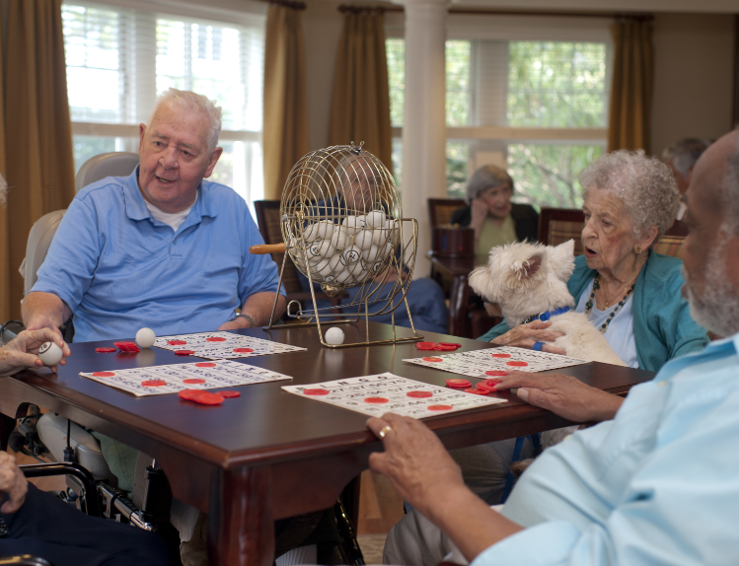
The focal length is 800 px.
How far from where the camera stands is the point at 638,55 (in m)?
6.61

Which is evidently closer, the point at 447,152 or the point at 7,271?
the point at 7,271

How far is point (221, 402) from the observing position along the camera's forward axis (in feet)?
4.00

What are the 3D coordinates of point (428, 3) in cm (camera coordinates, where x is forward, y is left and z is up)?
(540, -40, 188)

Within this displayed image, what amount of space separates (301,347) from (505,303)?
0.56 meters

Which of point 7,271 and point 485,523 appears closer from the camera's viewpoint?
point 485,523

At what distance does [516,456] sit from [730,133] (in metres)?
1.03

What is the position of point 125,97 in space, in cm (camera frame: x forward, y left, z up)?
(546, 164, 125)

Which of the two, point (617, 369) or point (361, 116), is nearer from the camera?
point (617, 369)

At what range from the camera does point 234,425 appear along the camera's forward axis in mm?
1103

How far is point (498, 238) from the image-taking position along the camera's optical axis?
4.90 m

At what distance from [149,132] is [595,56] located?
5.45 m

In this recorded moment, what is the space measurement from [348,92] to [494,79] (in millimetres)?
1335

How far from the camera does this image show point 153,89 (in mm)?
5577

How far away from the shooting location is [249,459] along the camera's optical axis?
38.4 inches

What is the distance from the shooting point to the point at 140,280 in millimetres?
2162

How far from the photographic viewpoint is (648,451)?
89cm

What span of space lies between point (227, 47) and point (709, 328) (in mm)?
5493

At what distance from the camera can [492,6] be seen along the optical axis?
634 cm

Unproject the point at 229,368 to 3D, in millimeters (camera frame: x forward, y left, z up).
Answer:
(1498, 261, -160)

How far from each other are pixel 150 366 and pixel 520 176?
19.0ft

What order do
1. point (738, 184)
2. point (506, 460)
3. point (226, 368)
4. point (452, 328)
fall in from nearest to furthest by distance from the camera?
point (738, 184)
point (226, 368)
point (506, 460)
point (452, 328)

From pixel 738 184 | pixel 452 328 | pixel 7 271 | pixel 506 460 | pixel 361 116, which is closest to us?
pixel 738 184
